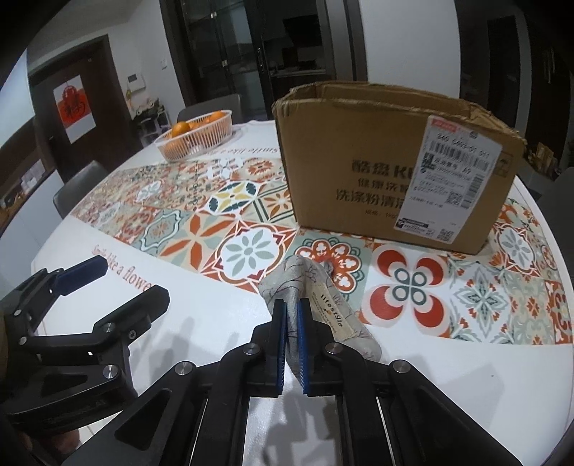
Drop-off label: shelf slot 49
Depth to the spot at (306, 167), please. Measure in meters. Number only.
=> 0.200
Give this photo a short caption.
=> Gripper over a patterned table
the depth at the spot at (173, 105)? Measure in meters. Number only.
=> 1.600
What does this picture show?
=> A black gripper reaches toward a crumpled grey fabric item on a white table with a floral tile-patterned runner, with a cardboard box and a basket of orange fruit behind it.
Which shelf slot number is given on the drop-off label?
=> The label gives shelf slot 49.
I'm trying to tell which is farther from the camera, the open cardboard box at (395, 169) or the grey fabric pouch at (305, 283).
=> open cardboard box
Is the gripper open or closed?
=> Closed or nearly closed
